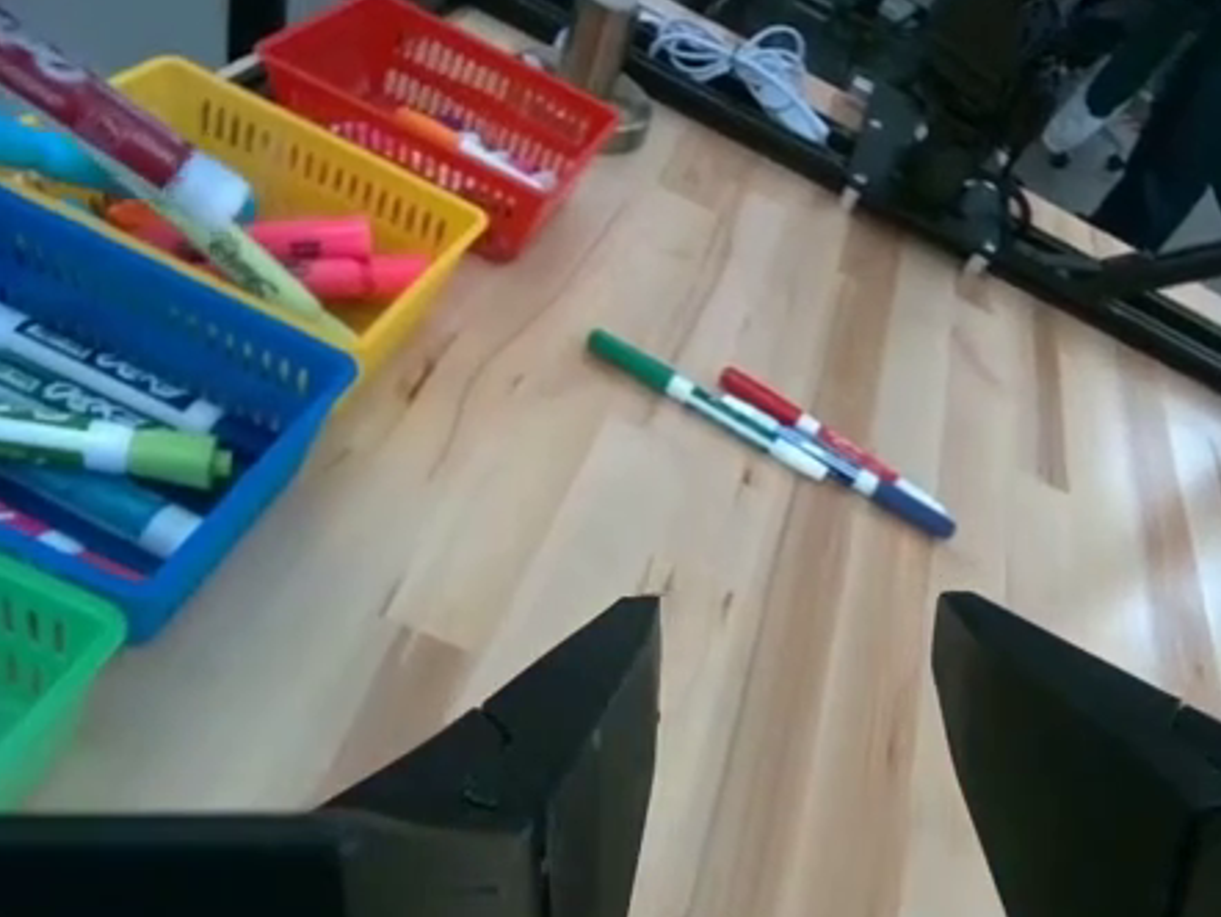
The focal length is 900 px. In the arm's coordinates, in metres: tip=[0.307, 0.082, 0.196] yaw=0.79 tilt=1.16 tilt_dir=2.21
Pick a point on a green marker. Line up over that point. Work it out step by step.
Green marker: at (678, 390)
Where the gripper would land: below the picture
Error right in the picture: about 0.031 m
Error up in the picture: about 0.287 m
Picture right, in the arm's axes = (cos(yaw), sin(yaw)) = (cos(0.79), sin(0.79)) = (0.704, 0.710)
Picture up, in the arm's axes = (-sin(yaw), cos(yaw)) = (-0.710, 0.704)
Move = error right * picture right + error up * picture up = 0.031 * (0.704, 0.710) + 0.287 * (-0.710, 0.704) = (-0.182, 0.224) m
Target = tip + move = (0.307, 0.082) + (-0.182, 0.224) = (0.125, 0.306) m
Length of the move = sqrt((-0.182)^2 + 0.224^2) = 0.289 m
Lined up already (within 0.02 m)? 0.289 >= 0.02, so no
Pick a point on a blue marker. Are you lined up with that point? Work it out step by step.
Blue marker: at (899, 495)
Where the gripper would land: below the picture
Error right in the picture: about 0.150 m
Error up in the picture: about 0.255 m
Picture right, in the arm's axes = (cos(yaw), sin(yaw)) = (cos(0.79), sin(0.79)) = (0.704, 0.710)
Picture up, in the arm's axes = (-sin(yaw), cos(yaw)) = (-0.710, 0.704)
Move = error right * picture right + error up * picture up = 0.150 * (0.704, 0.710) + 0.255 * (-0.710, 0.704) = (-0.075, 0.286) m
Target = tip + move = (0.307, 0.082) + (-0.075, 0.286) = (0.232, 0.368) m
Length of the move = sqrt((-0.075)^2 + 0.286^2) = 0.296 m
Lined up (within 0.02 m)? 0.296 >= 0.02, so no
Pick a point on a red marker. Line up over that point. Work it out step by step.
Red marker: at (788, 415)
Where the gripper would land: below the picture
Error right in the picture: about 0.090 m
Error up in the picture: about 0.290 m
Picture right, in the arm's axes = (cos(yaw), sin(yaw)) = (cos(0.79), sin(0.79)) = (0.704, 0.710)
Picture up, in the arm's axes = (-sin(yaw), cos(yaw)) = (-0.710, 0.704)
Move = error right * picture right + error up * picture up = 0.090 * (0.704, 0.710) + 0.290 * (-0.710, 0.704) = (-0.143, 0.268) m
Target = tip + move = (0.307, 0.082) + (-0.143, 0.268) = (0.164, 0.350) m
Length of the move = sqrt((-0.143)^2 + 0.268^2) = 0.304 m
Lined up already (within 0.02 m)? 0.304 >= 0.02, so no
